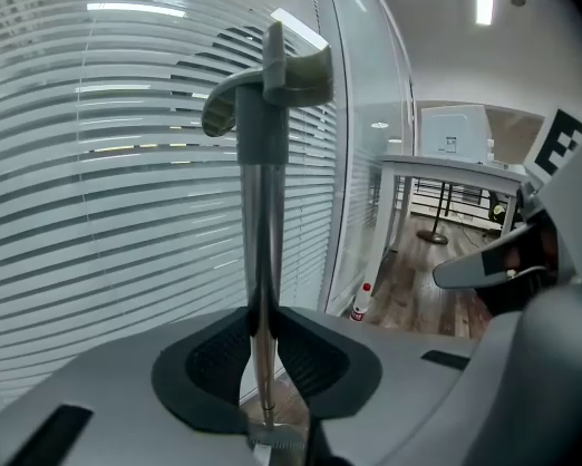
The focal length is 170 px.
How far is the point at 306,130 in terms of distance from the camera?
0.34m

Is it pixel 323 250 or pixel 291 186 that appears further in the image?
pixel 323 250

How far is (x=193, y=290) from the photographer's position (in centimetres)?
22.7

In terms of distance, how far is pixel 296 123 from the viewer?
1.012ft

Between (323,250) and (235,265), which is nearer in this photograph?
(235,265)

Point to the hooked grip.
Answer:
(272, 86)

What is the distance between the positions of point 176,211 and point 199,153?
8.4 cm

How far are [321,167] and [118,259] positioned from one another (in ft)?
1.46

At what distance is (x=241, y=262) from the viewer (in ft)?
0.94

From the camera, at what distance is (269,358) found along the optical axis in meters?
0.10

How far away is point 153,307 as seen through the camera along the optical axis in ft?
0.60

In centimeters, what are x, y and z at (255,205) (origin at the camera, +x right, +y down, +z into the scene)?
(-1.7, -1.3, 7.8)

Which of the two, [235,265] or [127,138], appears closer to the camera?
[127,138]

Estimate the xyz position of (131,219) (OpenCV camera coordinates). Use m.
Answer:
(-0.188, -0.015, 0.147)

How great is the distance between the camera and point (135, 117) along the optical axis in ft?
0.39

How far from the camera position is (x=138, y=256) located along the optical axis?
160 millimetres

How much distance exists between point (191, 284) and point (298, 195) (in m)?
0.27

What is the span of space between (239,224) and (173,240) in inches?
4.14

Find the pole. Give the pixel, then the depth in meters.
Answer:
(264, 230), 0.082 meters
